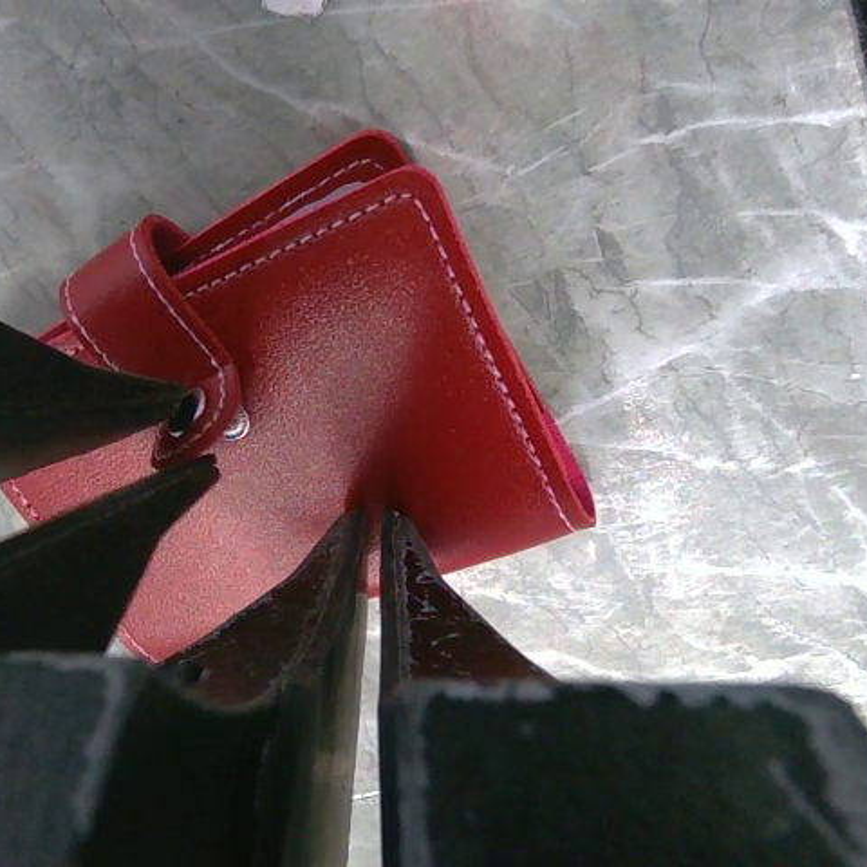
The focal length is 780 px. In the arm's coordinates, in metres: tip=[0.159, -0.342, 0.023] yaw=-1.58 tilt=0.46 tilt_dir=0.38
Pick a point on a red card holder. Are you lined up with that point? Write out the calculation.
Red card holder: at (324, 326)
Spot straight below the gripper: (392, 494)
Gap right in the image: about -0.007 m
Gap up in the image: about 0.041 m
Image right, in the arm's axes = (cos(yaw), sin(yaw)) = (cos(-1.58), sin(-1.58)) = (-0.009, -1.000)
Image up, in the arm's axes = (-sin(yaw), cos(yaw)) = (1.000, -0.009)
Move = gap right * image right + gap up * image up = -0.007 * (-0.009, -1.000) + 0.041 * (1.000, -0.009) = (0.041, 0.007) m
New position = tip + move = (0.159, -0.342) + (0.041, 0.007) = (0.200, -0.335) m
Length of the move = sqrt(0.041^2 + 0.007^2) = 0.042 m
Lined up (within 0.02 m)? 0.042 >= 0.02, so no
